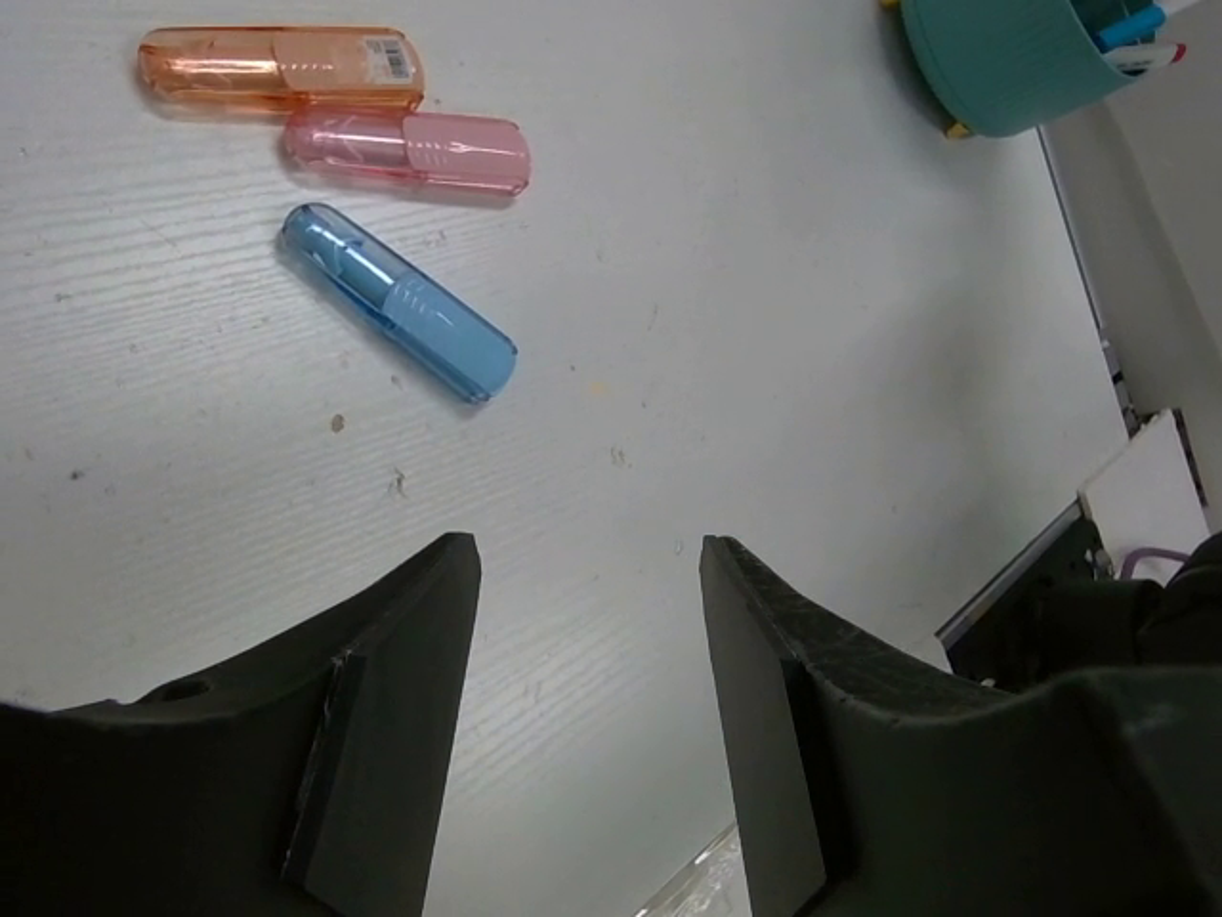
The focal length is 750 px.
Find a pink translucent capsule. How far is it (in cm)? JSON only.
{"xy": [443, 151], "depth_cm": 25.7}
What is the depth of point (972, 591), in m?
0.431
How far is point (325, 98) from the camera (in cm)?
23.9
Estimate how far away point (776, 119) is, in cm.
38.1
